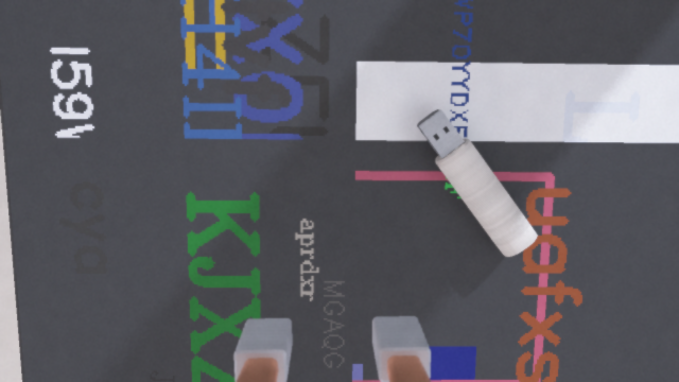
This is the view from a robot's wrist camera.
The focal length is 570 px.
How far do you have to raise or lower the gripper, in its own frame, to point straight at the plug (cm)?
2.7 centimeters up

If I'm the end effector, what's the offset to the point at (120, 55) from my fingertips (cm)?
6.2 centimeters left; 6.4 centimeters up; 5.2 centimeters forward

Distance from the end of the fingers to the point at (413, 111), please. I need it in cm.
around 7.6 centimeters

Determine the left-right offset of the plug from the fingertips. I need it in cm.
4.3 centimeters right

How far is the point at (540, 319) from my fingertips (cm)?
around 8.8 centimeters

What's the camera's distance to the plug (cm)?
around 16.6 centimeters

